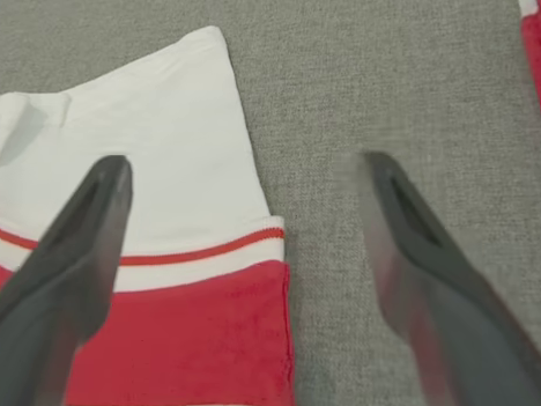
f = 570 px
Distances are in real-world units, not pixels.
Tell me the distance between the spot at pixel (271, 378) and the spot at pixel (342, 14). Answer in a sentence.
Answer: The spot at pixel (342, 14) lies at a distance from the spot at pixel (271, 378) of about 15.3 cm.
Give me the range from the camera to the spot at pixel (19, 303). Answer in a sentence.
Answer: From the lens, the spot at pixel (19, 303) is about 7.4 cm away.
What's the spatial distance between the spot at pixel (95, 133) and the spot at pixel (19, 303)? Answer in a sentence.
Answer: The spot at pixel (95, 133) and the spot at pixel (19, 303) are 17.9 cm apart.
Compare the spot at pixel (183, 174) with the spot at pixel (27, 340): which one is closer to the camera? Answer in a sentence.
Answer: Between the spot at pixel (183, 174) and the spot at pixel (27, 340), the one more in the foreground is the spot at pixel (27, 340).
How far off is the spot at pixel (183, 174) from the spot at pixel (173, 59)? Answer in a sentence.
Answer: From the spot at pixel (173, 59) to the spot at pixel (183, 174) it is 6.6 cm.
